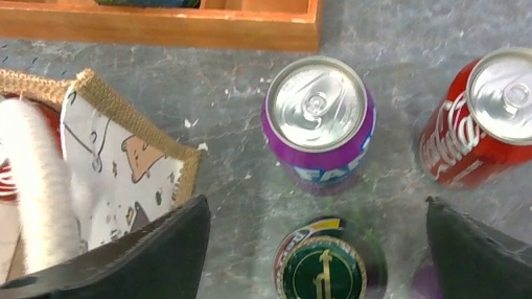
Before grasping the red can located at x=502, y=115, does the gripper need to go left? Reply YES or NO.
NO
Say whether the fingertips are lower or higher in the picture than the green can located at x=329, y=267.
higher
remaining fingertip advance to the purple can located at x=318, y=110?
about 7.7 centimeters
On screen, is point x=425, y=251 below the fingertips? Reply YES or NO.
YES
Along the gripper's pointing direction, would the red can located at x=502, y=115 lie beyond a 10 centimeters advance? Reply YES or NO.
NO
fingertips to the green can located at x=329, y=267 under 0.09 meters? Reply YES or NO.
YES
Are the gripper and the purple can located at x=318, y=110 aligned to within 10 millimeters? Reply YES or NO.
NO
